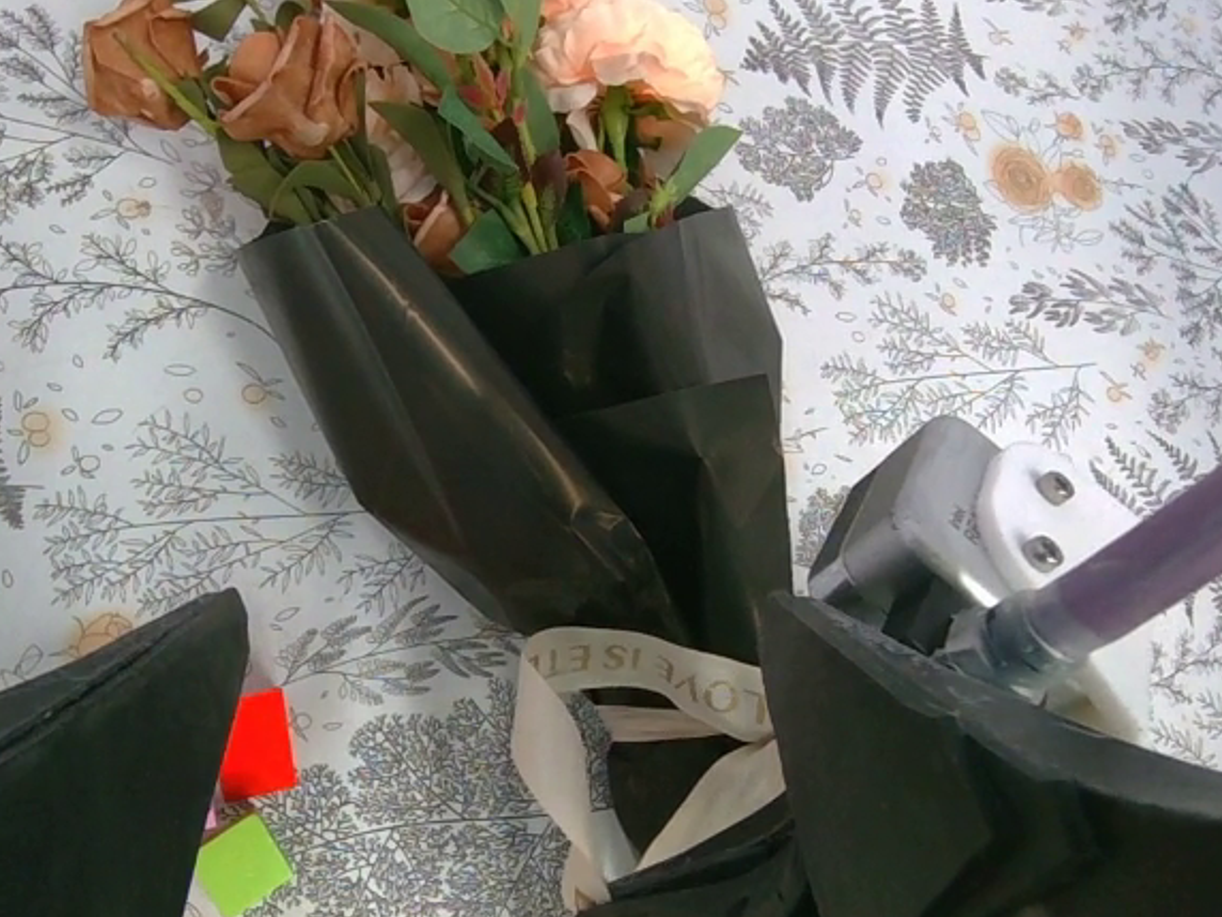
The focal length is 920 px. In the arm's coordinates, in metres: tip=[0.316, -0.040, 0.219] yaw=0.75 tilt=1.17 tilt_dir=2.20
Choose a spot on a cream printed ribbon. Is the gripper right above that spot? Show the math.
Cream printed ribbon: at (575, 657)
Spot straight below the gripper: (358, 700)
Gap right in the picture ≈ 0.063 m
Gap up in the picture ≈ 0.011 m
Picture right, in the arm's axes = (cos(yaw), sin(yaw)) = (cos(0.75), sin(0.75)) = (0.732, 0.682)
Picture up, in the arm's axes = (-sin(yaw), cos(yaw)) = (-0.682, 0.732)
Move = gap right × picture right + gap up × picture up = 0.063 × (0.732, 0.682) + 0.011 × (-0.682, 0.732) = (0.039, 0.051) m
Target = tip + move = (0.316, -0.040) + (0.039, 0.051) = (0.355, 0.011) m
Length of the move = √(0.039² + 0.051²) = 0.064 m
Lined up (within 0.02 m)? 0.064 ≥ 0.02, so no
